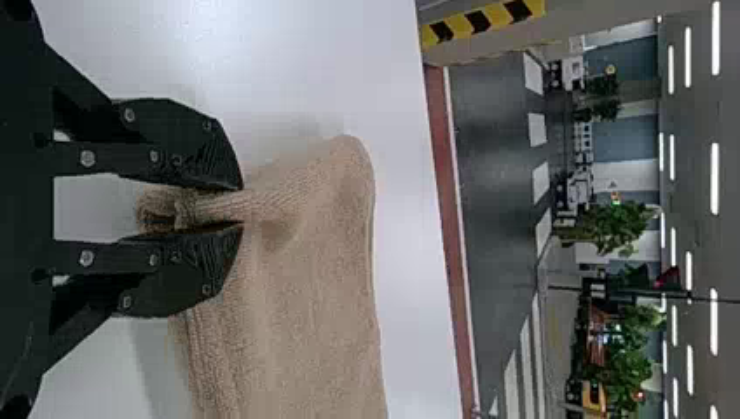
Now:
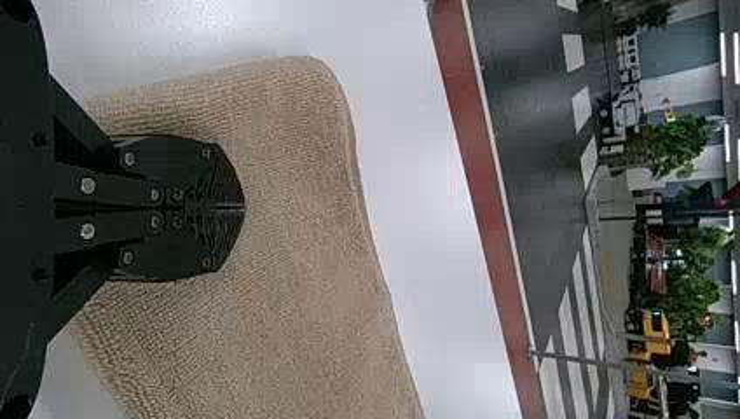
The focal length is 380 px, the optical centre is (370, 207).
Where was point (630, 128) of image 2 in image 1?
[582, 205]
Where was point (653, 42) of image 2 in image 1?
[605, 132]
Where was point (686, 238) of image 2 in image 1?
[625, 314]
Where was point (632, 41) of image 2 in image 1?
[587, 127]
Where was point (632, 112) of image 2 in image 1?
[584, 191]
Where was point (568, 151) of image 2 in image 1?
[525, 218]
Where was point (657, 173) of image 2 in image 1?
[602, 250]
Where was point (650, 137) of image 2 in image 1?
[597, 215]
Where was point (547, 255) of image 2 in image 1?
[498, 316]
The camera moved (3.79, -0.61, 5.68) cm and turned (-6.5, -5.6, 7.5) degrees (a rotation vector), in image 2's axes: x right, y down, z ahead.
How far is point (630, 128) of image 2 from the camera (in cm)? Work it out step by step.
Match in image 1: (582, 205)
Lens distortion: small
With the camera's turn undone = (582, 205) rotated by (6.5, 5.6, -7.5) degrees = (631, 128)
Parallax in x = 631 - 630 = 1 px, too small to triangulate
Depth ≈ 795.7 cm
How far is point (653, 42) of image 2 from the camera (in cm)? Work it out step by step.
Match in image 1: (605, 132)
Lens distortion: small
With the camera's turn undone = (605, 132) rotated by (6.5, 5.6, -7.5) degrees = (653, 43)
Parallax in y = 43 - 42 = 1 px, too small to triangulate
Depth ≈ 1185.8 cm
